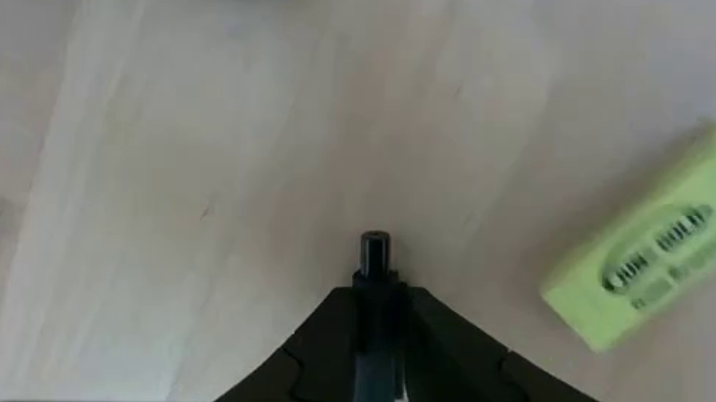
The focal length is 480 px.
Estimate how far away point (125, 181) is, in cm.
10.4
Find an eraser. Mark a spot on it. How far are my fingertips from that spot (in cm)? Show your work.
Where the fingertips would meet: pixel (366, 311), depth ≈ 11.0 cm
Eraser: pixel (713, 204), depth ≈ 9.6 cm
Ahead = object depth − fingertip depth = 9.6 − 11.0 = -1.4 cm
Right of the fingertips ≈ 6.9 cm
Down from the fingertips ≈ -2.4 cm
Straight-line distance = √(ahead² + right² + down²) = √((-1.4)² + 6.9² + (-2.4)²) = 7.4 cm
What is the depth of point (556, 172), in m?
0.10
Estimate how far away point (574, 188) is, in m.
0.10
